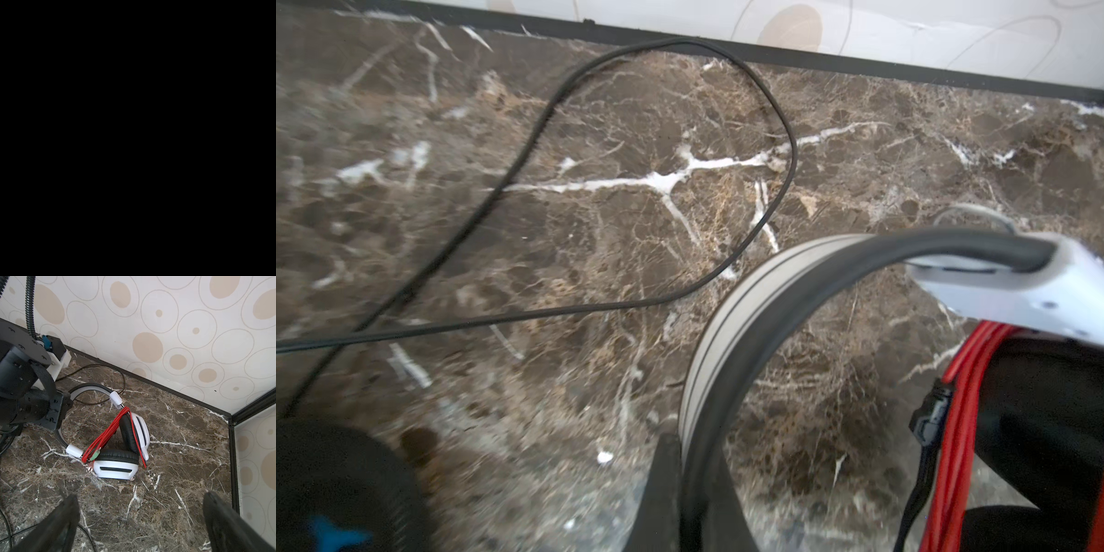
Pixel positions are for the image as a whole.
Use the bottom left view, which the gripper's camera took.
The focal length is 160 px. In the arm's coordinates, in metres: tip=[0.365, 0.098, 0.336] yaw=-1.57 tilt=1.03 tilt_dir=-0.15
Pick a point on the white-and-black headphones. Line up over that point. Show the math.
White-and-black headphones: at (116, 467)
Going straight down, the gripper lands at: (107, 508)
Gap right in the picture ≈ 0.003 m
Gap up in the picture ≈ 0.062 m
Picture right, in the arm's axes = (cos(yaw), sin(yaw)) = (cos(-1.57), sin(-1.57)) = (0.001, -1.000)
Picture up, in the arm's axes = (-sin(yaw), cos(yaw)) = (1.000, 0.001)
Move = gap right · picture right + gap up · picture up = 0.003 · (0.001, -1.000) + 0.062 · (1.000, 0.001) = (0.062, -0.003) m
Target = tip + move = (0.365, 0.098) + (0.062, -0.003) = (0.427, 0.095) m
Length of the move = √(0.062² + (-0.003)²) = 0.062 m
Lined up already (within 0.02 m)? 0.062 ≥ 0.02, so no
